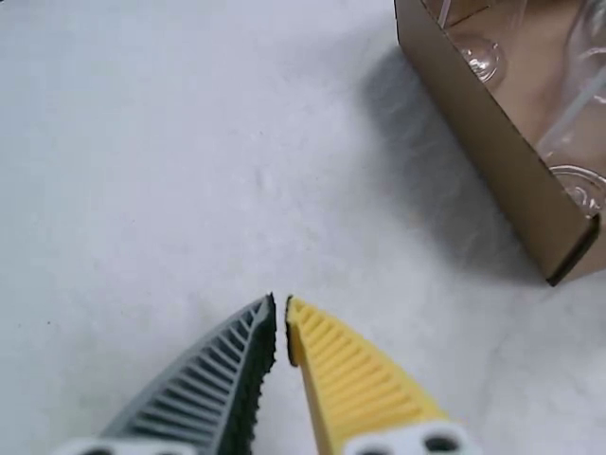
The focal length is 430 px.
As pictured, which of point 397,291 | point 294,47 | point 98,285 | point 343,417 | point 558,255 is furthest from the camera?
point 294,47

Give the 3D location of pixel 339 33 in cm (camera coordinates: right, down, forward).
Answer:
(2.0, -11.5, 25.4)

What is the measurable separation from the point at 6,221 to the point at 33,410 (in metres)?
0.112

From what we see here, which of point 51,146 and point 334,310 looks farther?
point 51,146

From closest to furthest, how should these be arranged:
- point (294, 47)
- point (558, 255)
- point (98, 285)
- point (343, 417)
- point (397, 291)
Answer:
1. point (343, 417)
2. point (558, 255)
3. point (397, 291)
4. point (98, 285)
5. point (294, 47)

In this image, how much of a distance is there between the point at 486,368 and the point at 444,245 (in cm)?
5.1

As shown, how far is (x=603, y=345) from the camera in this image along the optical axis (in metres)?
0.158

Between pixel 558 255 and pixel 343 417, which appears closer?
pixel 343 417

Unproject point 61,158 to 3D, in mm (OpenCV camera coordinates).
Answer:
(-147, -41, 258)

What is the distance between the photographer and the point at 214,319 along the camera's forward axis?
19.3cm

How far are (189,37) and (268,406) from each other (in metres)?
0.233

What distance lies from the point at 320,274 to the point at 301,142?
74mm

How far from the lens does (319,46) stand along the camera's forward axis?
0.253 m

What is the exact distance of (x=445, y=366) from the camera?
0.166 meters

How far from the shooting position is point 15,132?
0.277 meters

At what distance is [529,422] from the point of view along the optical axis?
15.3 cm

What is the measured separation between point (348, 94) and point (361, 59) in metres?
0.026

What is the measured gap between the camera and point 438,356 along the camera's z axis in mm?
168

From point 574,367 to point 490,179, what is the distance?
7.9 cm

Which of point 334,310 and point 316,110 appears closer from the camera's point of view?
point 334,310

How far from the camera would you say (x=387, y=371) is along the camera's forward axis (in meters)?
0.098

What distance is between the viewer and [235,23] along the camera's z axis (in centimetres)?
27.8

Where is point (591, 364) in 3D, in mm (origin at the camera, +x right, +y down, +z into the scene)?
(105, 50, 157)
